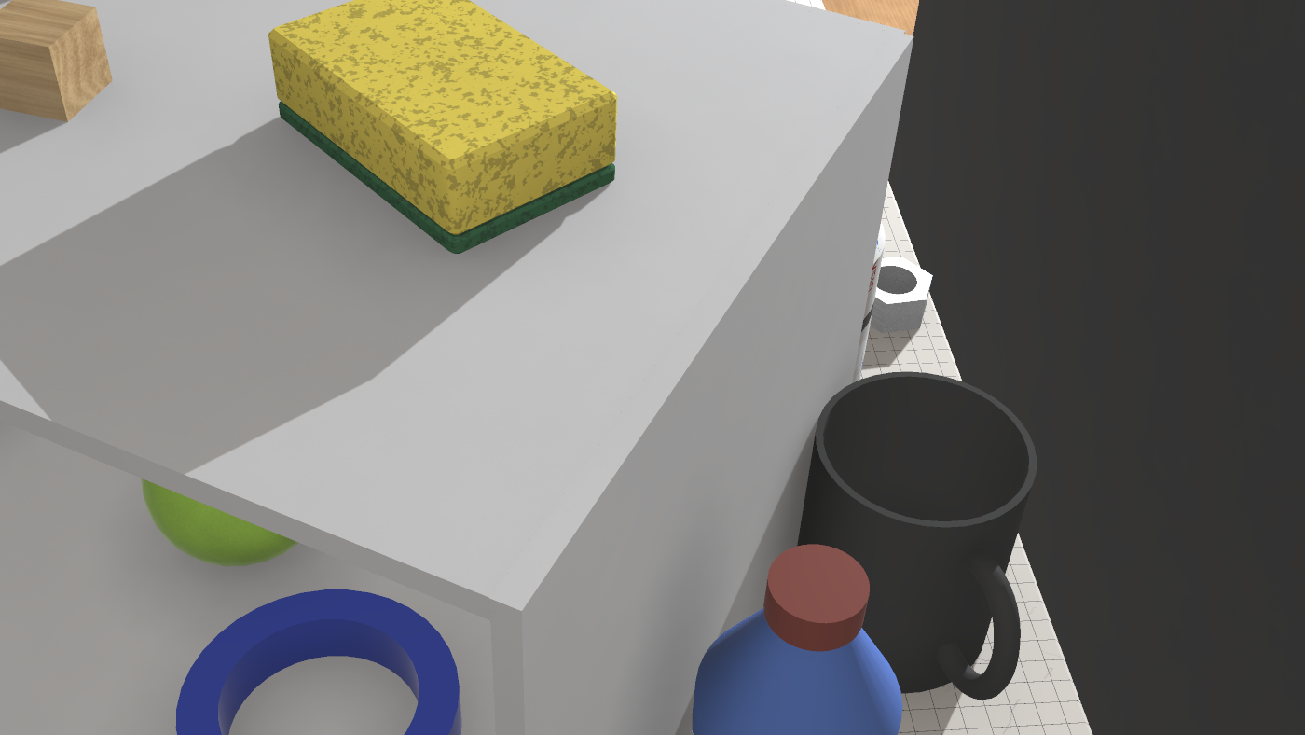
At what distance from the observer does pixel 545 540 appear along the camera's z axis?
0.35 meters

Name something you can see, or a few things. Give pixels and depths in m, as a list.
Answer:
- mug (916,562): 0.569 m
- sponge (446,113): 0.427 m

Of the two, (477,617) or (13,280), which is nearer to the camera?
(13,280)

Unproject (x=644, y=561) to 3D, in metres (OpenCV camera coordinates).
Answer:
(-0.002, 0.055, 0.418)

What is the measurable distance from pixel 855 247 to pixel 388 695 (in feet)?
0.85

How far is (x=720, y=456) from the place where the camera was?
0.46 meters

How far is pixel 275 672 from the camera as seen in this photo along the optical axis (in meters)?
0.61

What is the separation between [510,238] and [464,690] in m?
0.24

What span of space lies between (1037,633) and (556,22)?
1.102 feet

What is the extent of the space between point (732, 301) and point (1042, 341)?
1.09m

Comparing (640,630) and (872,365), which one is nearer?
(640,630)

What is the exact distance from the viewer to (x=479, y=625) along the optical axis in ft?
2.07

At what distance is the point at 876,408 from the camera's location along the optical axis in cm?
62.7

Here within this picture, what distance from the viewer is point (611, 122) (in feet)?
1.46

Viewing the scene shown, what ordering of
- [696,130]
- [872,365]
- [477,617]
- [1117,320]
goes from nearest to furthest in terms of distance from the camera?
[696,130] → [477,617] → [872,365] → [1117,320]

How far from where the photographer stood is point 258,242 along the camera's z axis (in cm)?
43.0

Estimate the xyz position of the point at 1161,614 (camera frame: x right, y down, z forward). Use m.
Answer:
(0.413, 0.200, 1.200)

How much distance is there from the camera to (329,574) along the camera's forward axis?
64.8cm
